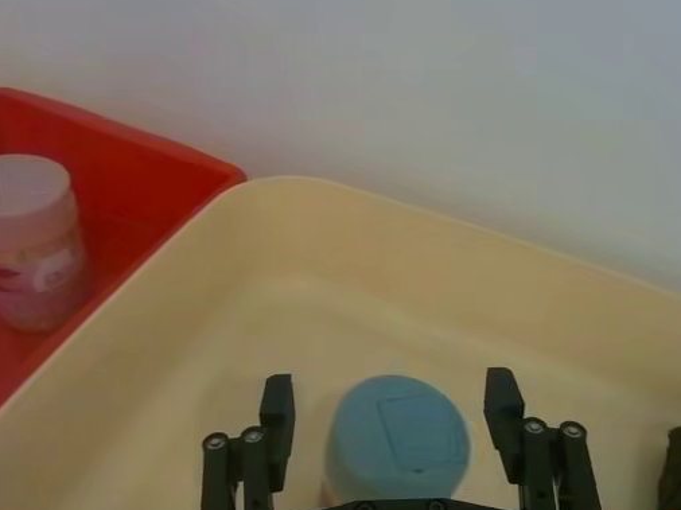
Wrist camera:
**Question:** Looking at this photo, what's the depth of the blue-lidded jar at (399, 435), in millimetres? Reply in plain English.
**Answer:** From the lens, the blue-lidded jar at (399, 435) is about 160 millimetres away.

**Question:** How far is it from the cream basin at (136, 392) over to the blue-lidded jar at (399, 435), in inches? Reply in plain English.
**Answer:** The distance from the cream basin at (136, 392) to the blue-lidded jar at (399, 435) is 5.4 inches.

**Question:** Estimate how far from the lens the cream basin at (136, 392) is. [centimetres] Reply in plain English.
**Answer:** Relative to the camera, the cream basin at (136, 392) sits at a depth of 24.0 centimetres.

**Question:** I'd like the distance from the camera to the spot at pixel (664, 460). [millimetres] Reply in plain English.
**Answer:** The spot at pixel (664, 460) sits 282 millimetres from the camera.

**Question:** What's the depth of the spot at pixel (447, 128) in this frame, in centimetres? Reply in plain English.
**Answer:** From where the picture was taken, the spot at pixel (447, 128) is about 31.5 centimetres away.

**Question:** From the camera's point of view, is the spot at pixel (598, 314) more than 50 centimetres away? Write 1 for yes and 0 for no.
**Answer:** 0

